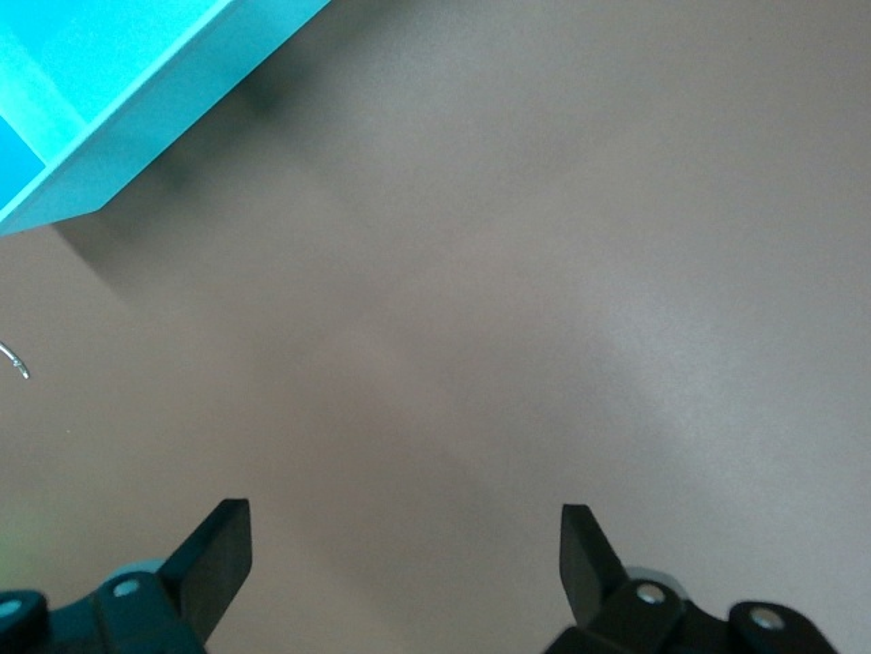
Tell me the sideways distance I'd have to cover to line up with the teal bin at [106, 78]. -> left: 19.9 centimeters
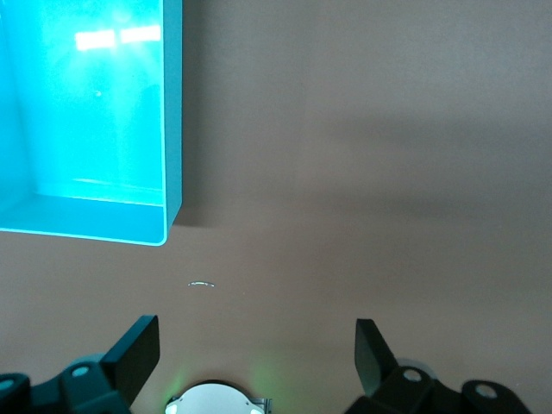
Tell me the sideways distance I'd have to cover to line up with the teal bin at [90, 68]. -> left: 23.1 centimeters
